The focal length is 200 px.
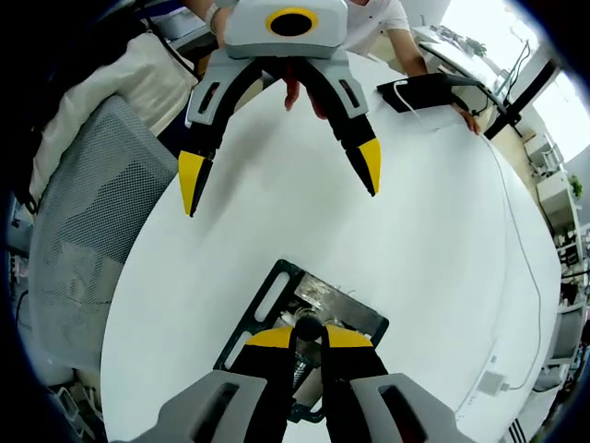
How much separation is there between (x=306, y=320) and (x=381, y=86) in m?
0.376

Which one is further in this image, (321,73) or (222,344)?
(222,344)

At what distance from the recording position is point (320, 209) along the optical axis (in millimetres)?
214

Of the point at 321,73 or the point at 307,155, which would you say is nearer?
the point at 321,73

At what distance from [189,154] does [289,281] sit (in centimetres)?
14.4

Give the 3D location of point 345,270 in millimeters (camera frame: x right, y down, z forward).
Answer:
(43, 39, 198)

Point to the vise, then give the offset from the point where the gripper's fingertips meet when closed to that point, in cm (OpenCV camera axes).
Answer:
(266, 309), offset (-4.1, 1.5, 5.8)

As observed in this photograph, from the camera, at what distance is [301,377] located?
0.463 feet

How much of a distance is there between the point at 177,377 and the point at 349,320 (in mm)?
223

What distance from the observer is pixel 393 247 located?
0.207 meters

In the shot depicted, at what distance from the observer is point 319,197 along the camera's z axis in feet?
0.711

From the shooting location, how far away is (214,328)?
0.176 m

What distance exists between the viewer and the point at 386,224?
0.213m

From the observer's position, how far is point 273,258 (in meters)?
0.198

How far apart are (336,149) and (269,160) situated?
87 mm

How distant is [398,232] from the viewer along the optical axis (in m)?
0.212

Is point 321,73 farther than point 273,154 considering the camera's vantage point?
No

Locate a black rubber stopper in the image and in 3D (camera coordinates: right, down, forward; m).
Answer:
(309, 327), at (0.004, 0.061, 0.117)

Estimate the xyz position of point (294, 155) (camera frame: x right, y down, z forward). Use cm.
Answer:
(-1.1, -9.7, 23.0)
